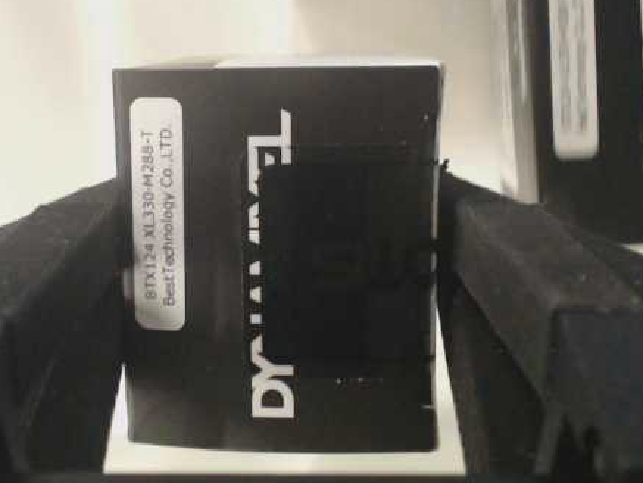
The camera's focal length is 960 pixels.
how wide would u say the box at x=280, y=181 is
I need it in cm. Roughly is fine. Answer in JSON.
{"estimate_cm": 4}
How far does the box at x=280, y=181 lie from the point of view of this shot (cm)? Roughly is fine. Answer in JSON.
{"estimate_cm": 13}
